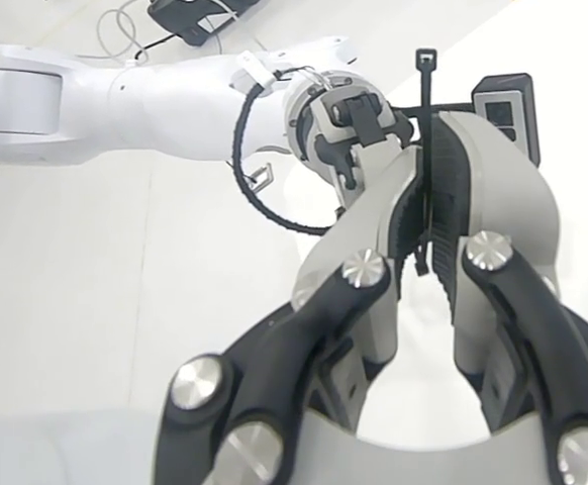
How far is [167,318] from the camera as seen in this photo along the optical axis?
6.574ft

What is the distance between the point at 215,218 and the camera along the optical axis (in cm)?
210.5

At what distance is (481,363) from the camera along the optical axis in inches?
3.50

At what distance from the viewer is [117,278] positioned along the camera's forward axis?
2339mm

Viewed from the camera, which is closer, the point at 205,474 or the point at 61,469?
the point at 205,474

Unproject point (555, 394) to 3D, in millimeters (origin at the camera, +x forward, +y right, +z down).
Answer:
(63, 37, 22)

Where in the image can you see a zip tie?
(426, 88)

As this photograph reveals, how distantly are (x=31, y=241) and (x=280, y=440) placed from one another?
326.3 cm

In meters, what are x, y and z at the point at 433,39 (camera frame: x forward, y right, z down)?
(1.627, 0.545, -0.804)

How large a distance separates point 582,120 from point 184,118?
420 mm

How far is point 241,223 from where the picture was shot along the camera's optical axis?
1984mm

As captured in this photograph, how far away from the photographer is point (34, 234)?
10.044 ft

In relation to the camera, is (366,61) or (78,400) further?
(78,400)

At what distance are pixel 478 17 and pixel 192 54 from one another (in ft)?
6.451

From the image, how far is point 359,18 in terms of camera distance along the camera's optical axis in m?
2.003

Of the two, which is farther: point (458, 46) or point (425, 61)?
point (458, 46)

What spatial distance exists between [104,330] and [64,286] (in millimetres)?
504

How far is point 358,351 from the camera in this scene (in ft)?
0.290
